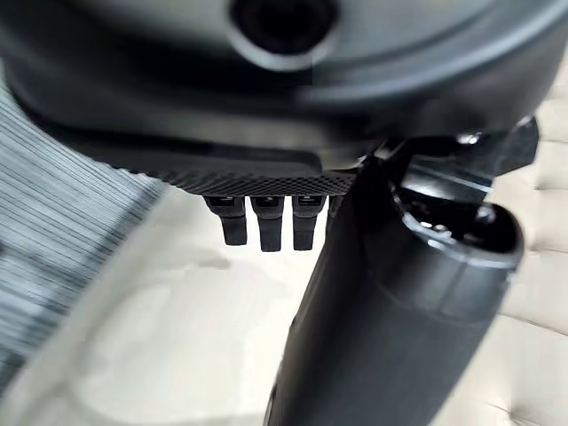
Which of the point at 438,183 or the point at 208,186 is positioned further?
the point at 208,186

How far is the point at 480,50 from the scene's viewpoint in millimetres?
44

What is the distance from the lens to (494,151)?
0.198 ft

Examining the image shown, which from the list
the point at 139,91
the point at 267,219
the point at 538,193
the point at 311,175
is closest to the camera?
the point at 139,91

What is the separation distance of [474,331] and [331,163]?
51mm

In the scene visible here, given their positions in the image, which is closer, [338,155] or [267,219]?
[338,155]

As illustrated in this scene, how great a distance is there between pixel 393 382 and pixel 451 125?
0.205 ft

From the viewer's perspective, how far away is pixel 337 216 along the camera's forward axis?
0.254 feet

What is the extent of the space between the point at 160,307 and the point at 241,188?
23.0 cm

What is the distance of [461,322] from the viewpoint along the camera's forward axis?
0.061m

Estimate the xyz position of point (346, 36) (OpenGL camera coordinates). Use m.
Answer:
(0.008, 0.030, -0.043)

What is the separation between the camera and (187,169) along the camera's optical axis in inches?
2.60

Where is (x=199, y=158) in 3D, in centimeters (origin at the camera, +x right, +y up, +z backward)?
(-2.2, 1.5, -6.2)

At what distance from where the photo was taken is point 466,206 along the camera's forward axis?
6.3 centimetres

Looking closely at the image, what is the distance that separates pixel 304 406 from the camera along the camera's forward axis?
0.264ft

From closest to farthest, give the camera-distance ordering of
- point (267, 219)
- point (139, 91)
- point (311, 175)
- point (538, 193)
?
point (139, 91)
point (311, 175)
point (267, 219)
point (538, 193)

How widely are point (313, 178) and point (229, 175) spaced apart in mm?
26

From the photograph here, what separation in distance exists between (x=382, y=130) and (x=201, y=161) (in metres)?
0.041

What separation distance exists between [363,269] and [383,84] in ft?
0.132

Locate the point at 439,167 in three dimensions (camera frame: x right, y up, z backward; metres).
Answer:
(0.033, 0.013, -0.062)

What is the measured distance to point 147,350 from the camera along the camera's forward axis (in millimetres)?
251

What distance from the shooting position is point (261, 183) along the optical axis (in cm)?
8.6
